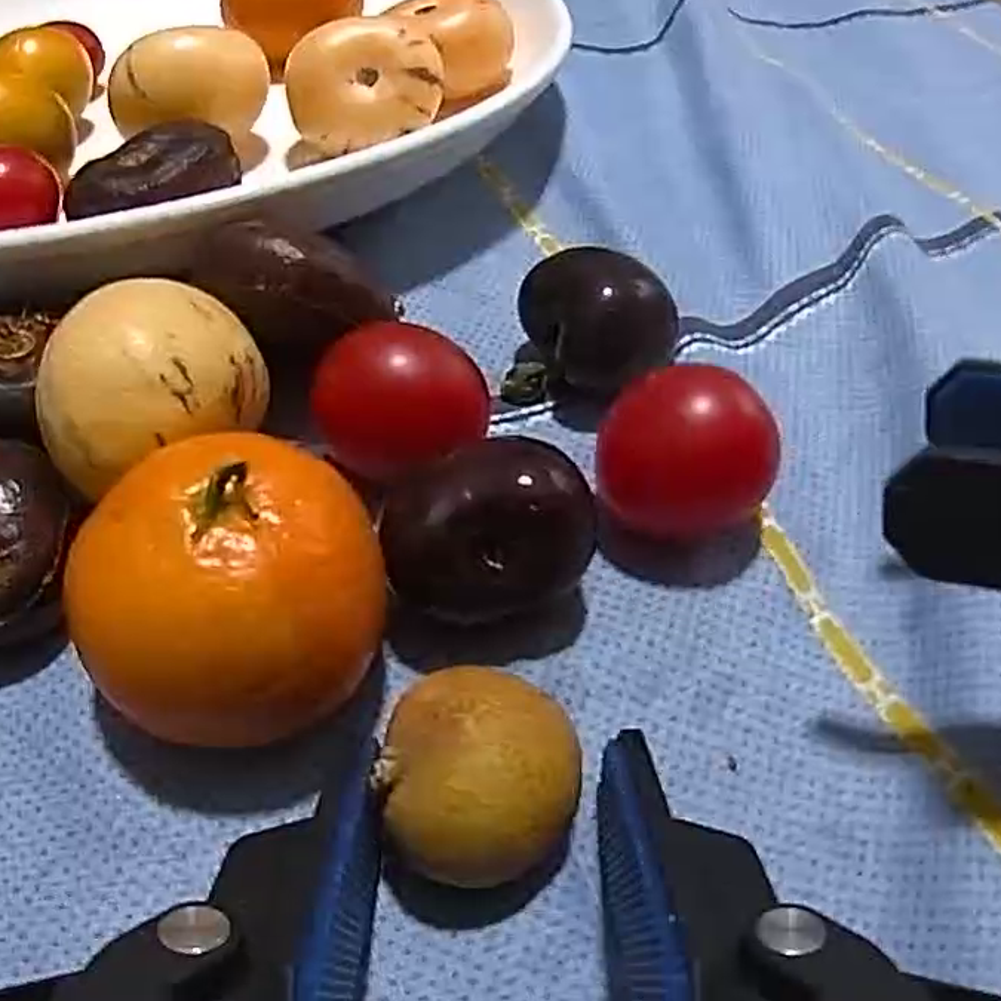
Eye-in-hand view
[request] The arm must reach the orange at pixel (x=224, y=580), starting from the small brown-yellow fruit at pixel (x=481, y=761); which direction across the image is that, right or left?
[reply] left
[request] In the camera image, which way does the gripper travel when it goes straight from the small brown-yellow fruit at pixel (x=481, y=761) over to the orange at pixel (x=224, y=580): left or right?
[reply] left
